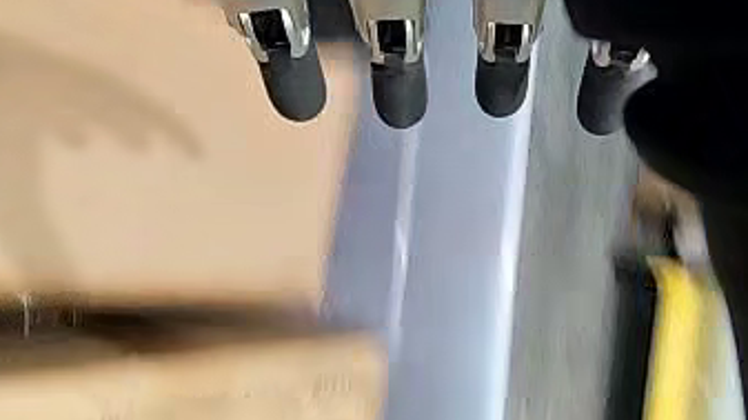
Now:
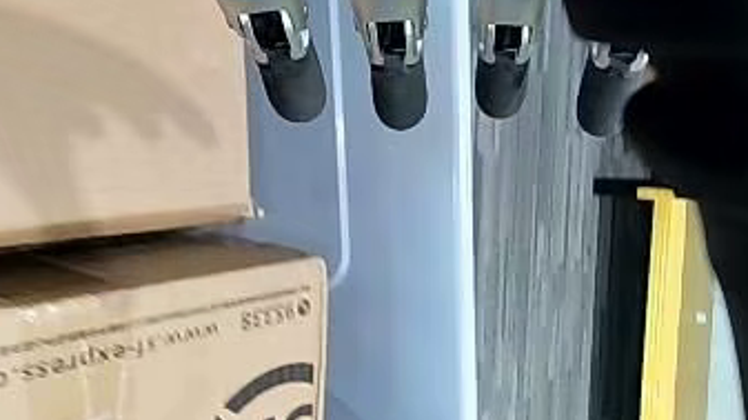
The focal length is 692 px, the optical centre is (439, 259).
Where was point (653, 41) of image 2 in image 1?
on the gripper
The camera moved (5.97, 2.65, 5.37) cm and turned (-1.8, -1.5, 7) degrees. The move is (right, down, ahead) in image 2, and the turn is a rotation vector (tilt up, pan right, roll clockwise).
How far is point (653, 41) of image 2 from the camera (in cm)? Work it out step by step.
Same point in image 1: it moves with the camera, so can't triangulate
Estimated depth ≈ 6.0 cm
